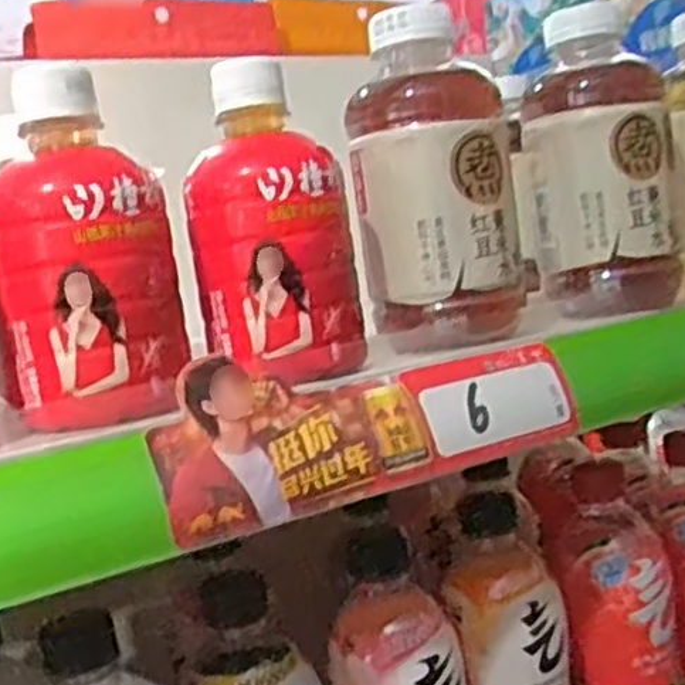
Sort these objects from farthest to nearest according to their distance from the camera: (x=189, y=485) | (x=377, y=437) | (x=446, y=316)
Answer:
(x=446, y=316) > (x=377, y=437) > (x=189, y=485)

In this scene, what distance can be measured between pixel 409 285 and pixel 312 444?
10.6 centimetres

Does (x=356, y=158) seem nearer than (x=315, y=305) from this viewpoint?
No

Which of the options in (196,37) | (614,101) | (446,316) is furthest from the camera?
(196,37)

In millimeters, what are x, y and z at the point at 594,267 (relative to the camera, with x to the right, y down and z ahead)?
(128, -38, 478)

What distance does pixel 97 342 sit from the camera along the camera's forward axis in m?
0.346

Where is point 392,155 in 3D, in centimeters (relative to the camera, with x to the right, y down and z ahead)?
(2.2, -8.5, 42.8)

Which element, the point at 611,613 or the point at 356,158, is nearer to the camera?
the point at 356,158

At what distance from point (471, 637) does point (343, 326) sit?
19.9cm

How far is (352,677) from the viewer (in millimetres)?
452

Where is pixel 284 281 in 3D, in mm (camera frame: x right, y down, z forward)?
(-23, -24, 379)

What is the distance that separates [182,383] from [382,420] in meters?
0.082

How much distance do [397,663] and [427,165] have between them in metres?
0.233

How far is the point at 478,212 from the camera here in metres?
0.423

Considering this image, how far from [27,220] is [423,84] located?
0.191 m

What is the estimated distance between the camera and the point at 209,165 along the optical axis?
396mm

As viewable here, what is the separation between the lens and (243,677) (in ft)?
1.388

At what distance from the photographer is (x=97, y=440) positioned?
330 millimetres

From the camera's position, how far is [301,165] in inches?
15.00

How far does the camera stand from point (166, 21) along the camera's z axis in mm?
732

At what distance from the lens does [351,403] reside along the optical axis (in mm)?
373

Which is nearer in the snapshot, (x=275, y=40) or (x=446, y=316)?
(x=446, y=316)

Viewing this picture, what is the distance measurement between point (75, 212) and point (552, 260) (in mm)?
254
